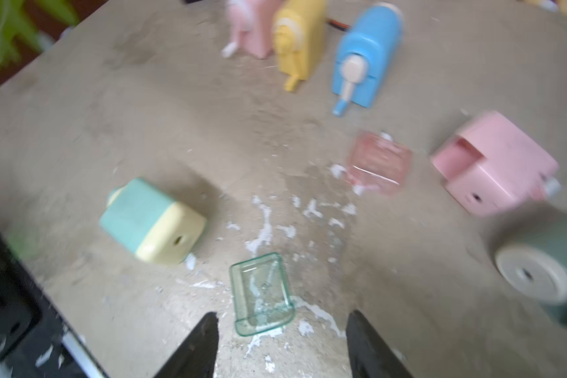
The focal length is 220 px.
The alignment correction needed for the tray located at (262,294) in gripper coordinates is 2.1cm left and 10.5cm down.
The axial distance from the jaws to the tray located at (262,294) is 10.6cm.
